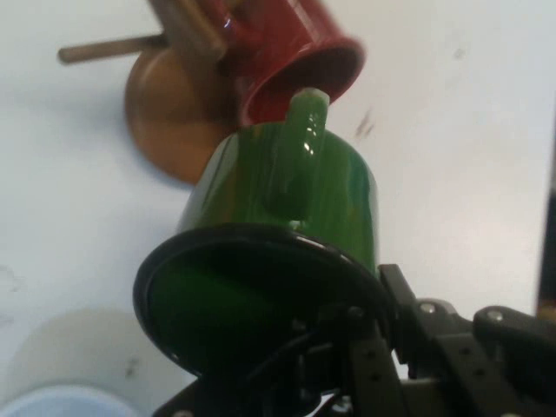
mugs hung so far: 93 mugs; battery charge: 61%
For the red mug seen at (295,52) and pixel (487,76), which is farther from the camera? pixel (487,76)
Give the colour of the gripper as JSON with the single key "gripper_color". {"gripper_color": "black"}
How far apart are the spot seen at (61,404) and the red mug seen at (295,52) in real space, point to point? Round it. 13 inches
How much distance separates the camera from the spot seen at (61,404)? Round it. 17 inches
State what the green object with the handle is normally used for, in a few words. Drinking hot or cold drinks
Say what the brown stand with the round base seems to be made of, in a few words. Wood
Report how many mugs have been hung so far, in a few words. 93 mugs
